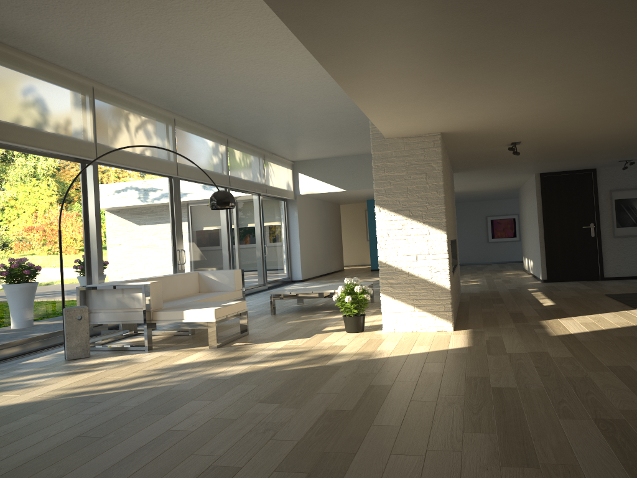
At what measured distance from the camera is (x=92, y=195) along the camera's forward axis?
655cm

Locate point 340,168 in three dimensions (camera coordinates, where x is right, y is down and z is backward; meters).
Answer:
(0.55, -1.57, -13.62)

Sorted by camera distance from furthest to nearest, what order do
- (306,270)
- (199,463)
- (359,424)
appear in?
(306,270)
(359,424)
(199,463)

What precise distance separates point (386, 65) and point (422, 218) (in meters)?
2.45

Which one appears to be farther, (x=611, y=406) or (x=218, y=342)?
(x=218, y=342)

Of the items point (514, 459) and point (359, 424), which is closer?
point (514, 459)

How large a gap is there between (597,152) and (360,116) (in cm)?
369

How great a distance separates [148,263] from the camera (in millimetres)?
7614

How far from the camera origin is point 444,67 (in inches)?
132

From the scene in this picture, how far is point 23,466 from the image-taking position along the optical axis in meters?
2.51

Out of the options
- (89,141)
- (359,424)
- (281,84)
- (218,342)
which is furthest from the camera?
(281,84)

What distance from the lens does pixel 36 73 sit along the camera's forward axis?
18.9 ft

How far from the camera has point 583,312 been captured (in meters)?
6.11

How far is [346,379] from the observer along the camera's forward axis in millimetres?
3749

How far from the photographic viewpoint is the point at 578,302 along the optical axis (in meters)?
6.97

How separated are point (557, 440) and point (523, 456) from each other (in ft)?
0.84

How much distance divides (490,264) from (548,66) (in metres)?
14.1

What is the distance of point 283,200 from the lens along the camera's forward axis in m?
13.9

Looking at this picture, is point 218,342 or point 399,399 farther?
point 218,342

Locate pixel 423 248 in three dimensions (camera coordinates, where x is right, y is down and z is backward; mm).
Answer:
(1043, 160, -5458)

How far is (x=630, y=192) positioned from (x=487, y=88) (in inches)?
274

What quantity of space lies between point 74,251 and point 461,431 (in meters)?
5.16

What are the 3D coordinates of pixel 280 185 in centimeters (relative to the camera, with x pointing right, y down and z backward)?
(-88, -110, -1297)
